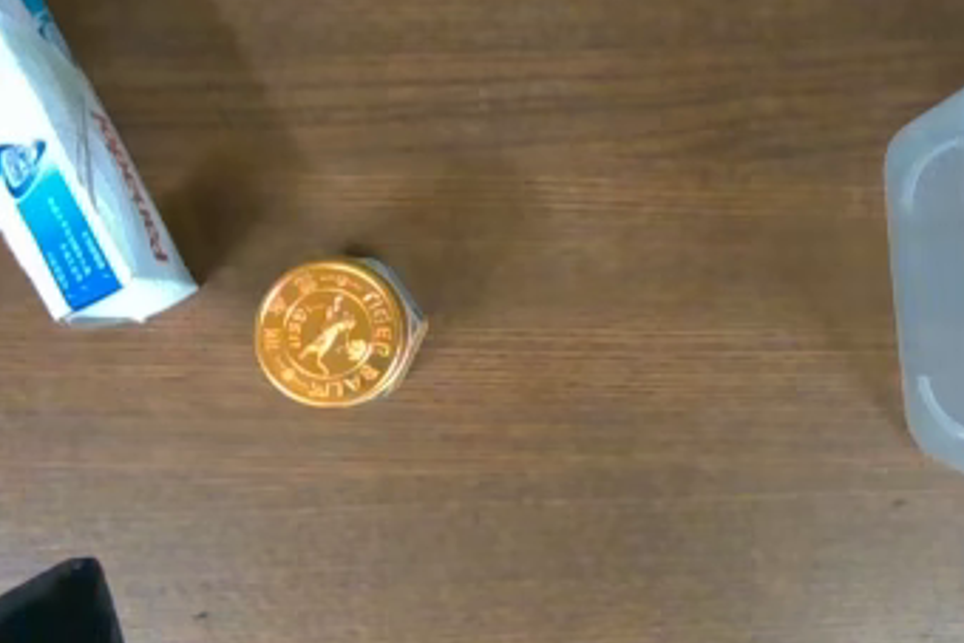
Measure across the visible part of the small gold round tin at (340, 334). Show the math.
Physical span ≈ 3.8 cm
Edge pixels: (340, 259), (340, 406)
Apparent span = 406 − 259 = 147 px
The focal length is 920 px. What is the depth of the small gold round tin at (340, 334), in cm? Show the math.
Distance = focal length × physical span / apparent span = 920 × 3.8 / 147 = 23.8 cm
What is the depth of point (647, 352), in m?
0.296
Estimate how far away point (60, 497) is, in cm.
28.3
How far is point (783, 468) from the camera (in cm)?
29.6
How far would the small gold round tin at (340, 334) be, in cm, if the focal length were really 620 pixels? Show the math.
Distance = focal length × physical span / apparent span = 620 × 3.8 / 147 = 16.0 cm
